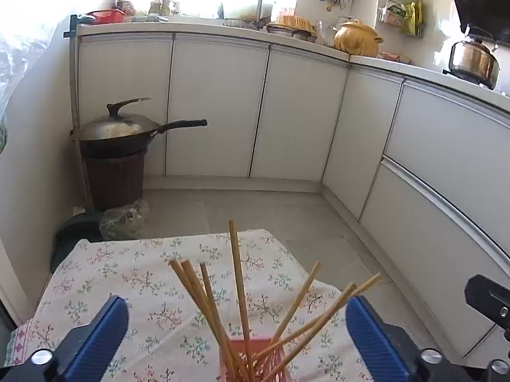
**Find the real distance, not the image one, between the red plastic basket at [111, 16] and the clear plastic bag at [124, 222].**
Approximately 90 centimetres.

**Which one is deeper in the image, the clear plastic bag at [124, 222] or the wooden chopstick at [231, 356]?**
The clear plastic bag is farther.

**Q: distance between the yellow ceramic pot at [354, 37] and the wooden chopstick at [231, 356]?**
Somewhere around 132 centimetres.

